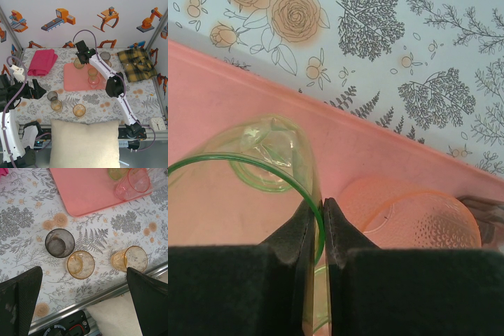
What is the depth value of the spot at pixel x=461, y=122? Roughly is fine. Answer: ~257 mm.
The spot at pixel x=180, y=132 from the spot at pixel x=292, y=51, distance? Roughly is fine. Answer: ~108 mm.
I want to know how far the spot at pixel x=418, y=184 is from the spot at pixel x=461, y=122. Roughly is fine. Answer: ~70 mm.
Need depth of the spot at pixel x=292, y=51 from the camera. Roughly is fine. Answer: ~216 mm.
